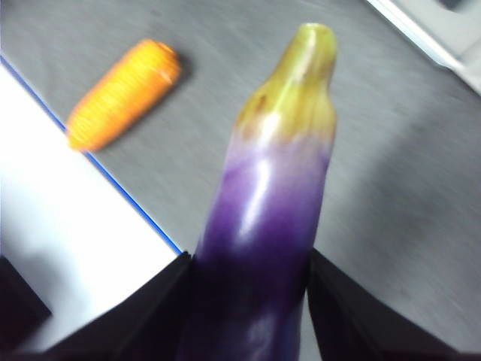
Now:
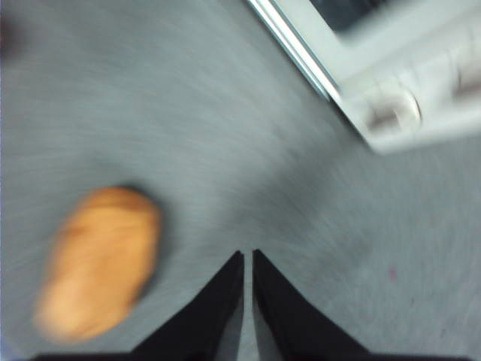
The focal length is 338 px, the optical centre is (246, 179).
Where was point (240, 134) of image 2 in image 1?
[362, 114]
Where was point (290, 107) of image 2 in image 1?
[411, 85]
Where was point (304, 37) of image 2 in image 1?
[418, 20]
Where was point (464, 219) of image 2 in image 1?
out of view
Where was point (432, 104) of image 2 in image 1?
out of view
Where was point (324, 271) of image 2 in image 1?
[451, 237]
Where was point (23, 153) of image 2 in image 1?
[203, 140]
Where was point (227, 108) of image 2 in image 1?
[349, 93]
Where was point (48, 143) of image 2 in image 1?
[218, 132]
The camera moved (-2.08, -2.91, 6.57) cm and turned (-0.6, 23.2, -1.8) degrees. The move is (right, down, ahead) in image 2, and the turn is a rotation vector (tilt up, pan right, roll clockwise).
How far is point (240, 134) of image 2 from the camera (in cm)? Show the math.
Same point in image 1: (362, 114)
Lens distortion: small
Corrected for the turn = (362, 114) rotated by (0.6, -23.2, 1.8) degrees = (223, 115)
Shift in y = 115 - 134 = -19 px
Pixels from centre = 115 - 179 = -64 px
Depth = (focal length * move down - pixels from centre * move ahead) / shift = (338 * (-2.91) - (-64) * 6.57) / (-19) = (-983.58 - (-420.48)) / (-19) = -563.1 / (-19) = 29.6 cm
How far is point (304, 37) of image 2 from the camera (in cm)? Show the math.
Same point in image 1: (418, 20)
Lens distortion: small
Corrected for the turn = (418, 20) rotated by (0.6, -23.2, 1.8) degrees = (273, 36)
Shift in x = 273 - 304 = -31 px
Pixels from centre = 273 - 246 = 27 px
Depth = (focal length * move right - pixels from centre * move ahead) / shift = (338 * (-2.08) - 27 * 6.57) / (-31) = (-703.04 - 177.39) / (-31) = -880.43 / (-31) = 28.4 cm
